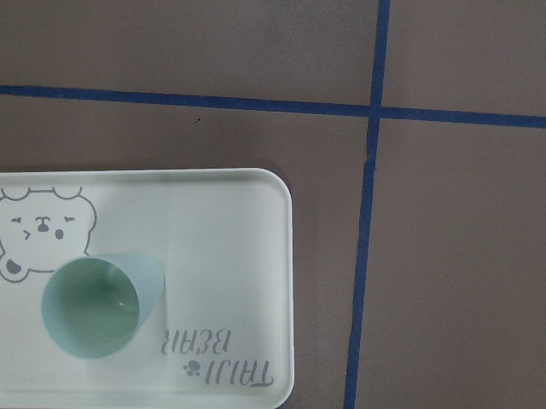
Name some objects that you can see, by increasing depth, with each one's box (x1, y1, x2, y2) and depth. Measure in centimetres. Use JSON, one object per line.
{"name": "light green cup", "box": [42, 253, 165, 359], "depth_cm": 33.8}
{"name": "blue tape", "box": [344, 0, 390, 409], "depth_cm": 35.2}
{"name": "blue tape", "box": [380, 107, 546, 129], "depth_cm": 35.3}
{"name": "blue tape", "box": [0, 86, 369, 117], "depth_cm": 36.6}
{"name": "white tray", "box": [0, 169, 293, 408], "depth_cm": 36.7}

